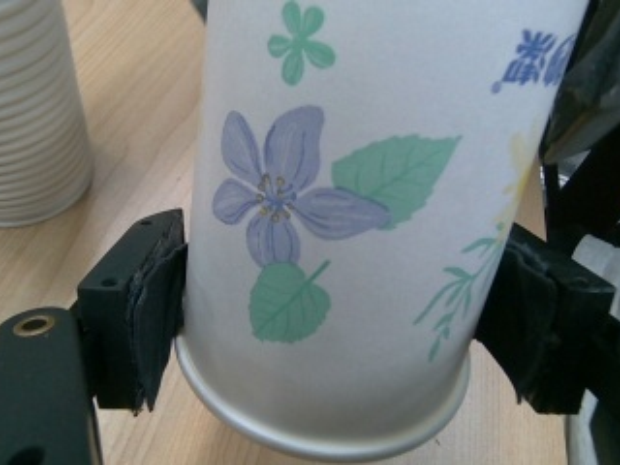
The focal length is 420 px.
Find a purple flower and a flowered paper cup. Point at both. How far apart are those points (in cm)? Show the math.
Purple flower: at (270, 190), depth ~ 6.5 cm
Flowered paper cup: at (378, 101), depth ~ 5.6 cm
Difference in the image plane ~ 1.8 cm
Depth difference = 6.5 - 5.6 = 0.9 cm
Distance = sqrt(difference in the image plane**2 + depth difference**2) = sqrt(1.8**2 + 0.9**2) = 2.0 cm
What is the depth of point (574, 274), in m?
0.072
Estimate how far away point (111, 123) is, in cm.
24.0
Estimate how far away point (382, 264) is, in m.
0.066
